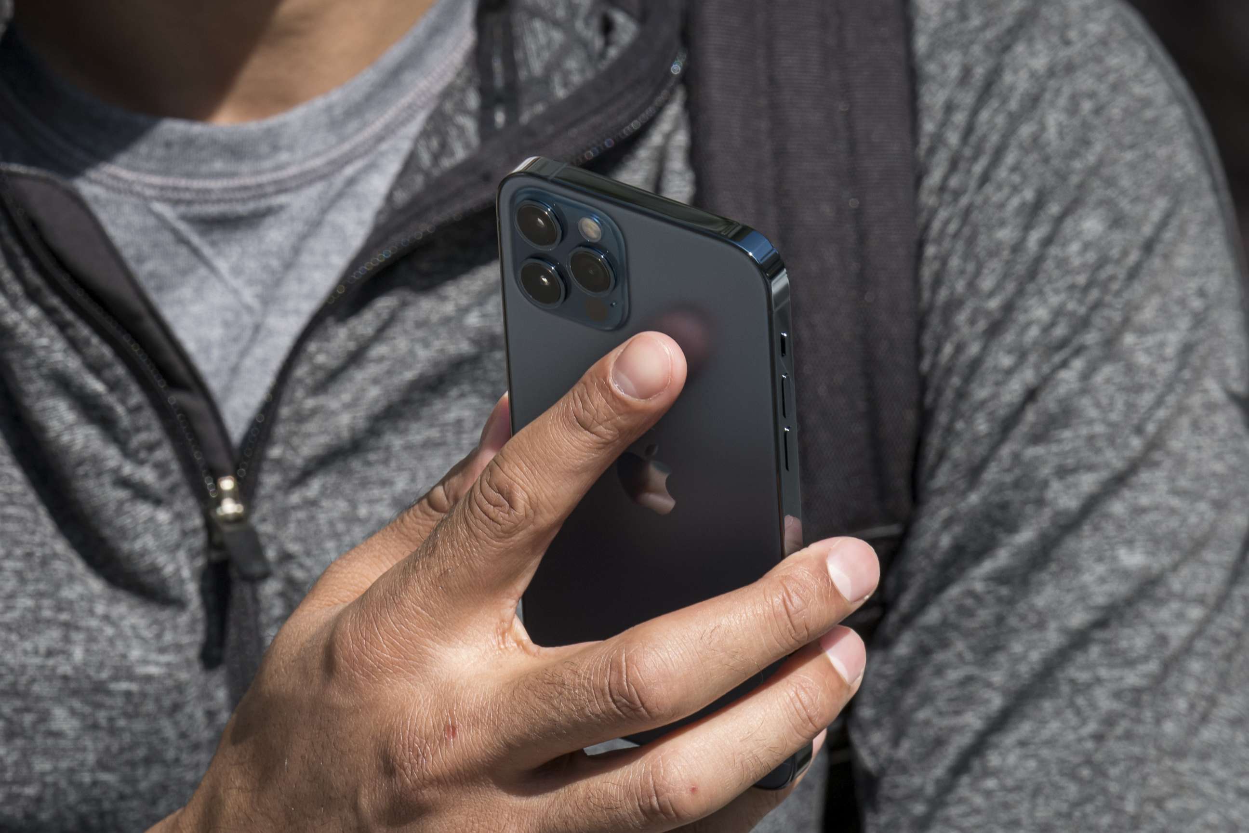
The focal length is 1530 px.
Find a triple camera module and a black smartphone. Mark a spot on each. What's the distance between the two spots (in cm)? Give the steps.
Triple camera module: at (570, 261), depth ≈ 35.9 cm
Black smartphone: at (697, 447), depth ≈ 36.2 cm
Difference in the image plane ≈ 5.3 cm
Depth difference = 36.2 − 35.9 = 0.3 cm
Distance = √(difference in the image plane² + depth difference²) = √(5.3² + 0.3²) = 5.3 cm
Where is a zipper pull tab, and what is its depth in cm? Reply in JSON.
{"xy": [239, 532], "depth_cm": 49.4}
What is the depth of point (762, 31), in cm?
50.0
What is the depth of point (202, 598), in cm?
51.4
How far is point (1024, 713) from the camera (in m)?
0.460
